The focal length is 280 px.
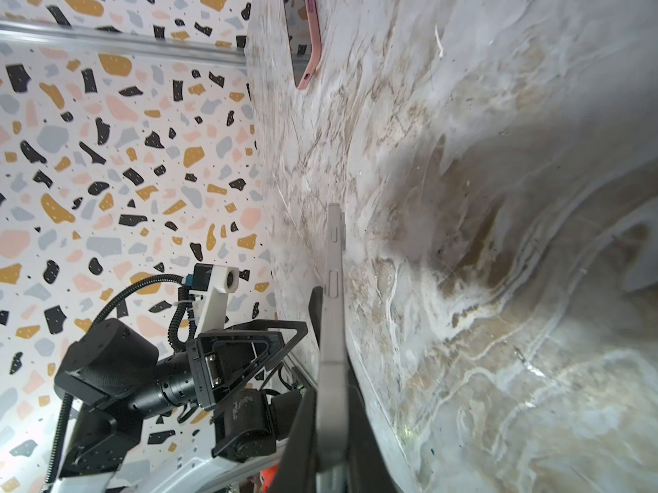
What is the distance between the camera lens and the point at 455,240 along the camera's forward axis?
15.7 centimetres

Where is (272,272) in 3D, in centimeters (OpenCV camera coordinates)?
(-14.8, 6.3, 72.1)

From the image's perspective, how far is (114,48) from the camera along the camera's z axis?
66.0cm

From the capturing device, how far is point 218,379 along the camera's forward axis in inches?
10.45

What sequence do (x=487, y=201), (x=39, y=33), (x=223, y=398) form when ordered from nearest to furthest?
1. (x=487, y=201)
2. (x=223, y=398)
3. (x=39, y=33)

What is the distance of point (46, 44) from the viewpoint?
0.621 metres

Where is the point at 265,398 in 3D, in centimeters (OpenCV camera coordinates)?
(-10.8, 24.3, 47.6)

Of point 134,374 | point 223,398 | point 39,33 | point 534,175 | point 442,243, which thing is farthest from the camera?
point 39,33

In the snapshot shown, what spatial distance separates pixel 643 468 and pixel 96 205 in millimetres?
879

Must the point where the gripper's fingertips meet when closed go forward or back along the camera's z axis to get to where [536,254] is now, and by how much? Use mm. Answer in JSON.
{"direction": "forward", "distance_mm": 23}

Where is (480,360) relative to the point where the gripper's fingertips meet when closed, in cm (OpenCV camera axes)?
(8.3, 0.9, 5.7)

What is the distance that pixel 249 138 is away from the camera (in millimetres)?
782

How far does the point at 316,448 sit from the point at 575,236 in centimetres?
11.5

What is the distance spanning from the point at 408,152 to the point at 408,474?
0.796 ft

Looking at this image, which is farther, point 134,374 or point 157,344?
point 157,344

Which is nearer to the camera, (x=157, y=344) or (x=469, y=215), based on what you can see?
(x=469, y=215)

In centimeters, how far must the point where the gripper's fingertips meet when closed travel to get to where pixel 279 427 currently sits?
42.8

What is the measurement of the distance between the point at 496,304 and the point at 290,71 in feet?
1.293

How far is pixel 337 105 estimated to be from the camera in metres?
0.273

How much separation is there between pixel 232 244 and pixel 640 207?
0.767 metres

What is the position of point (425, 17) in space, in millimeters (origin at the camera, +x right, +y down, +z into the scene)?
(56, -124, 158)

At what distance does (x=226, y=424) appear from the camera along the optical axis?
42.4 centimetres

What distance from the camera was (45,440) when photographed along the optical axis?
0.616 m

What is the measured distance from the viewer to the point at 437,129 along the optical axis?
16.0cm

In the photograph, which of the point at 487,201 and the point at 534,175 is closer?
the point at 534,175

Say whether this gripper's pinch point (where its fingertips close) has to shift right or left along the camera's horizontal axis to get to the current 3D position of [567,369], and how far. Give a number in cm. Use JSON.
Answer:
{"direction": "right", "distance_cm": 9.7}

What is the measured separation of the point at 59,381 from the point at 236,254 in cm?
50.4
